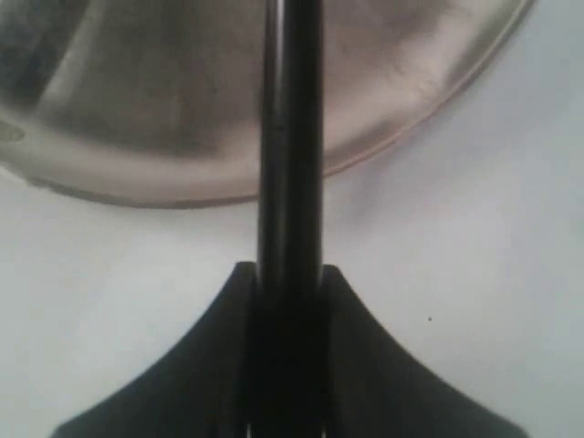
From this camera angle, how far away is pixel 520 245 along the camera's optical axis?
17.7cm

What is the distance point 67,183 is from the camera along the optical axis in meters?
0.157

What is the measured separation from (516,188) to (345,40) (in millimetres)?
87

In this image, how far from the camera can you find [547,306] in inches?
7.02

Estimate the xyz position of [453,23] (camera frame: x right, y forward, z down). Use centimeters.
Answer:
(6.1, 16.9, -6.5)

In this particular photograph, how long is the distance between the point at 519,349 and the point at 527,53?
0.115m

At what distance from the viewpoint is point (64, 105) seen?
156mm

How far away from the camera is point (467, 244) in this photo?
0.176 m

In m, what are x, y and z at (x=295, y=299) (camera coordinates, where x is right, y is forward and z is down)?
(0.001, 0.100, 0.023)

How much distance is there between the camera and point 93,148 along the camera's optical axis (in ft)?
0.515

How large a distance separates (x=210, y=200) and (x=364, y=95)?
6.9 centimetres

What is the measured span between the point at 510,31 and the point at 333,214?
0.097 meters

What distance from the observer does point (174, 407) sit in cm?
6.3

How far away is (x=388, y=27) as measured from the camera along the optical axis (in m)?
0.166

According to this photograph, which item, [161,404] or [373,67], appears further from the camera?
[373,67]

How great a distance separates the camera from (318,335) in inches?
3.92

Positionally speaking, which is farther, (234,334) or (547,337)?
(547,337)

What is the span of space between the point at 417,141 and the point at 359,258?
5.0 cm

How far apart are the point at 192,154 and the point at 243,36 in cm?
4.5

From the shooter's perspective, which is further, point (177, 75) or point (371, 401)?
point (177, 75)

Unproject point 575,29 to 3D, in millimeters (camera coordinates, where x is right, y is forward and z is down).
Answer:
(111, 177, -66)
